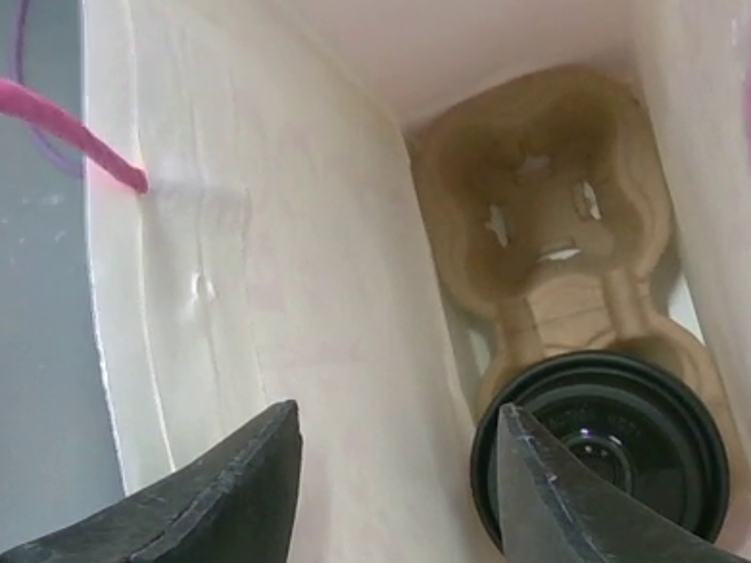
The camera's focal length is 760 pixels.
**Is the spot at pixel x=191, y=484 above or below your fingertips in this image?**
below

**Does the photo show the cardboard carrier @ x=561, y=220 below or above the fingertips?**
above

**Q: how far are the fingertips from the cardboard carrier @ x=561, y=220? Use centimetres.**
roughly 24 cm

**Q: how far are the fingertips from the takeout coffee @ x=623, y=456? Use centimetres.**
roughly 12 cm

